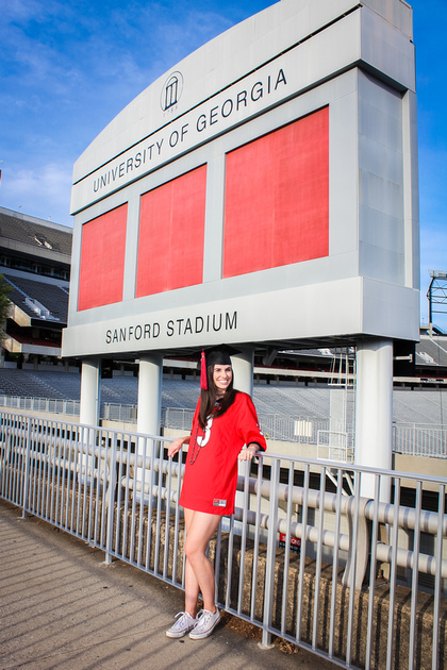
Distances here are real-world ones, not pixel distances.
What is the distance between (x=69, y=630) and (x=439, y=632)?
7.21 feet

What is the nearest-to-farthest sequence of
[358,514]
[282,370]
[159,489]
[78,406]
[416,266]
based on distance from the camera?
[358,514] < [159,489] < [416,266] < [78,406] < [282,370]

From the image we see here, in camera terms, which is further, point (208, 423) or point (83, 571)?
point (83, 571)

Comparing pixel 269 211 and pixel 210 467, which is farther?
pixel 269 211

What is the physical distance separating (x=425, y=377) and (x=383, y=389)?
50.6 m

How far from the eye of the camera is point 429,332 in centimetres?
6494

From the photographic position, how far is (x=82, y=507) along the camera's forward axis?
15.8 ft

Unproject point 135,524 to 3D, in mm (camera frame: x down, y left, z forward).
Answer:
(1622, 750, 4203)

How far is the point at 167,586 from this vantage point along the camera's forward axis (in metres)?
3.84

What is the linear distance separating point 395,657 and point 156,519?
204 cm

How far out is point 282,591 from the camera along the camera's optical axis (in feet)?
9.93

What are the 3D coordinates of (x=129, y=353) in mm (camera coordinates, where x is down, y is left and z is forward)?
(523, 2643, 13812)

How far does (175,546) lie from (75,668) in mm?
1020

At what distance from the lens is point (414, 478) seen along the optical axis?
2426mm

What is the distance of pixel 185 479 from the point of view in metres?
3.14

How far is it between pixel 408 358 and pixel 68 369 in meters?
39.8

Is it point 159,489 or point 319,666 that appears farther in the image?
point 159,489

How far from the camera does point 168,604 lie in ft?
11.5

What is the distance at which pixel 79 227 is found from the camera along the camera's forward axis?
16.3m

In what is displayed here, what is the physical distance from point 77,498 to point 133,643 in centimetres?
217

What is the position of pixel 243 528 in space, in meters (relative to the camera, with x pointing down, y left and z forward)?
(1.29, -0.13, 3.29)

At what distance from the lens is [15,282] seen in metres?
48.4

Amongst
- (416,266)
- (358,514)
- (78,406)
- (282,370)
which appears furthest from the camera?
(282,370)
